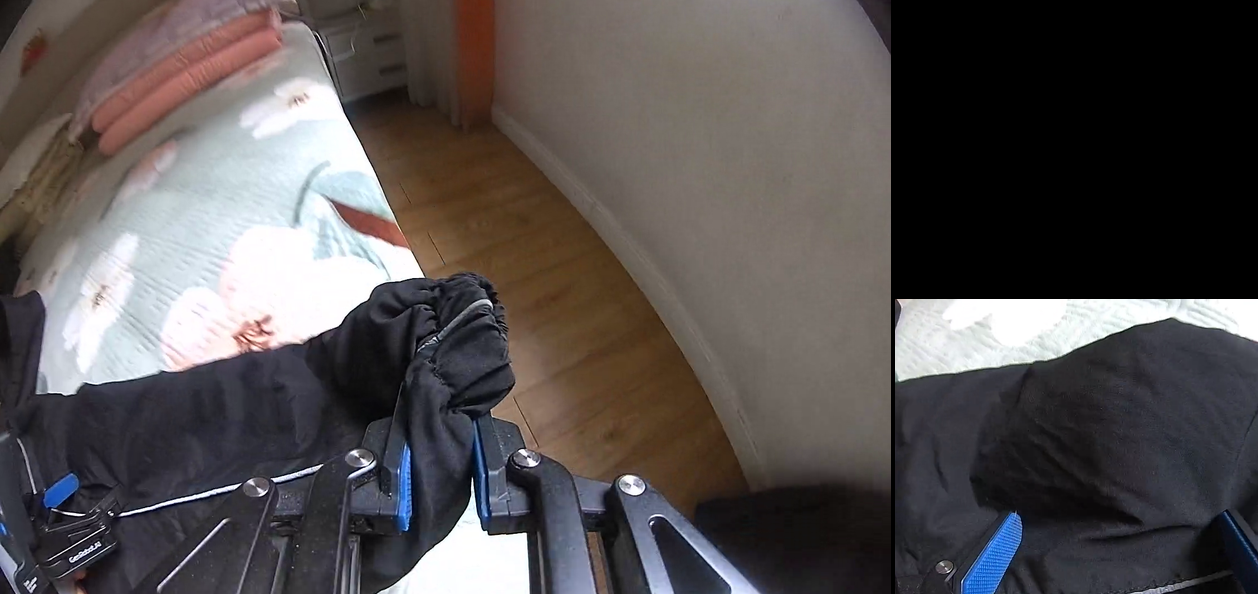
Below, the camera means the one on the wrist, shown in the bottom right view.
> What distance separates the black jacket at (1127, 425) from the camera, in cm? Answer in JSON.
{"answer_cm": 10.5}
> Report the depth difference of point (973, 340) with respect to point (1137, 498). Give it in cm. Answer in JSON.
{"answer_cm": 11.0}
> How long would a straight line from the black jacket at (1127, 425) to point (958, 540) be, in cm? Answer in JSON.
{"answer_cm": 10.5}
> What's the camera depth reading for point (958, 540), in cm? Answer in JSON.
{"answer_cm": 11.9}
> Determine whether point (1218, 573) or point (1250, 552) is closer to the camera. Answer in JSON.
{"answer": "point (1250, 552)"}
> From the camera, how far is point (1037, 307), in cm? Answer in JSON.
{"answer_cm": 20.5}
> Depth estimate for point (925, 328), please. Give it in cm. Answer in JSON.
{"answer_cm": 25.1}
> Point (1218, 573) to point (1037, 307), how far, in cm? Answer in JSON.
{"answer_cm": 23.9}
